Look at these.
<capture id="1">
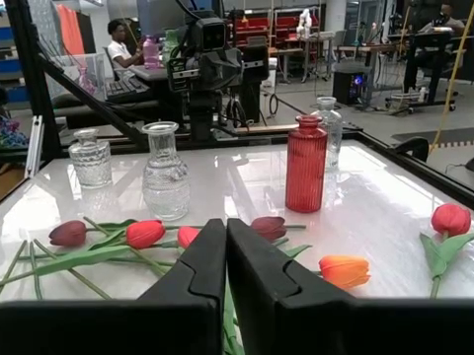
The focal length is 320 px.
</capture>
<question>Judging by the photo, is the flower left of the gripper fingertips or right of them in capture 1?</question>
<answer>right</answer>
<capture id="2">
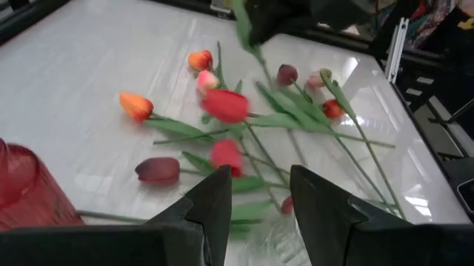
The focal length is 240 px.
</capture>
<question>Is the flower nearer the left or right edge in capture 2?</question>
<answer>left</answer>
